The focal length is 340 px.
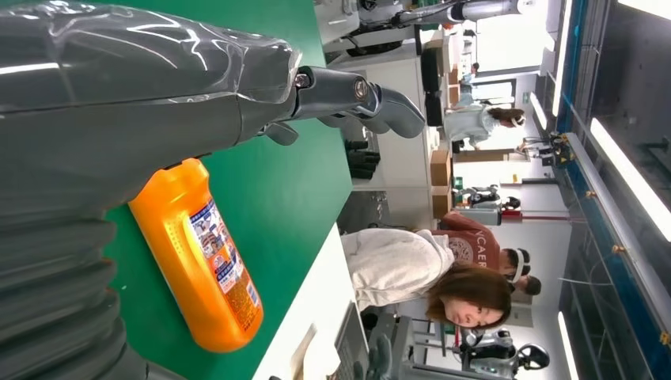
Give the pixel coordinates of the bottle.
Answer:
(198, 258)

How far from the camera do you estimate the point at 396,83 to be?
2.302 metres
